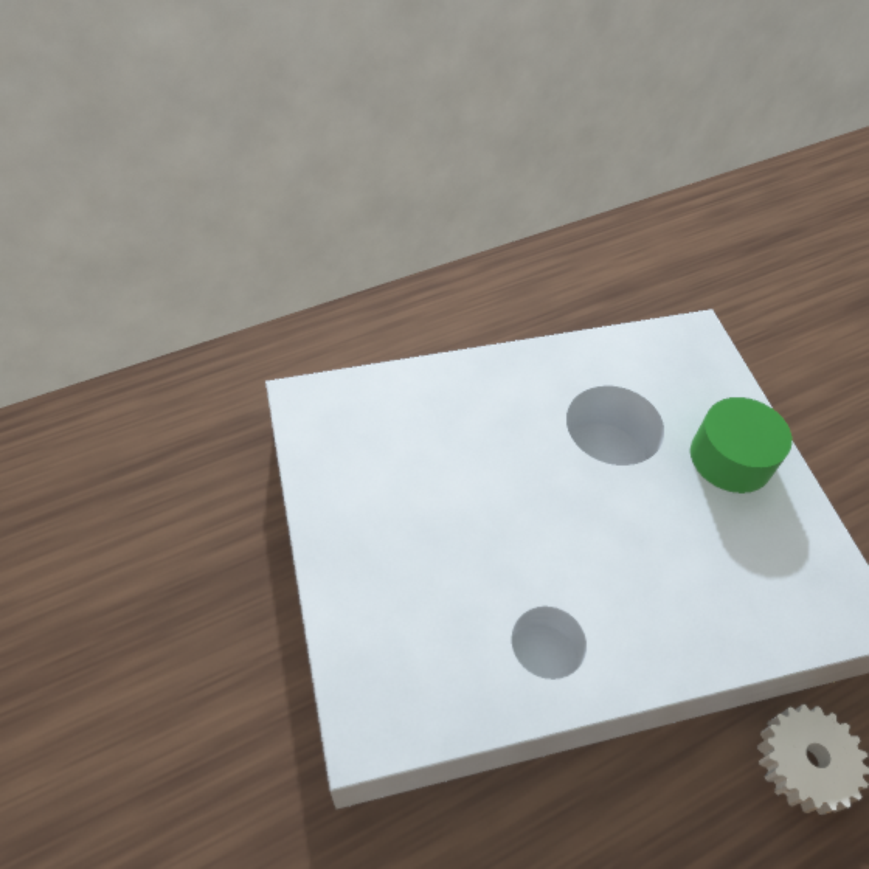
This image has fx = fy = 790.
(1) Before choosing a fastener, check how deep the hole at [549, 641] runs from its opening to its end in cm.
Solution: 1.8
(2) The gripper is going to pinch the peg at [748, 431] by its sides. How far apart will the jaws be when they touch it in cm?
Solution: 3.4
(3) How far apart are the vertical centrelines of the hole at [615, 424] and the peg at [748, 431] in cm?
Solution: 4.8
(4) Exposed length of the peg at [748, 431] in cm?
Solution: 1.9
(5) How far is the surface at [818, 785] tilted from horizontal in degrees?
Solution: 0
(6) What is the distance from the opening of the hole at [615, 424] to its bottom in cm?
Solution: 2.8
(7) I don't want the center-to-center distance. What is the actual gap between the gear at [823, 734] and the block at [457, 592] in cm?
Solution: 0.6
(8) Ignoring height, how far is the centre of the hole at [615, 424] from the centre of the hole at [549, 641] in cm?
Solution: 10.1
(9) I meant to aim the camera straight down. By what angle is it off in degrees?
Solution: 35
